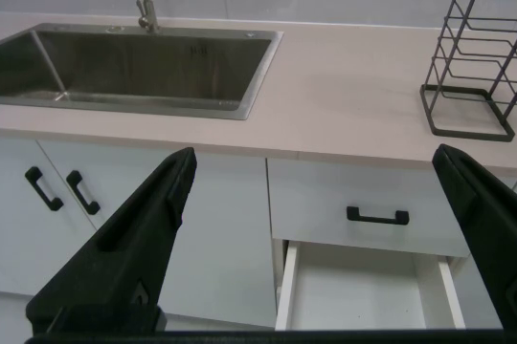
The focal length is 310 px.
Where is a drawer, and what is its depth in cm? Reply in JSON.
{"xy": [354, 288], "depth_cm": 72.0}
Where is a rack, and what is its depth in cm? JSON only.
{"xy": [497, 36], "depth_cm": 84.6}
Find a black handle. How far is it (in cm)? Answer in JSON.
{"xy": [73, 180], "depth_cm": 54.2}
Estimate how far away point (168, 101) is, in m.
0.888
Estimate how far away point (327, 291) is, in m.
0.713
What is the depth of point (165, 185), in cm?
10.2
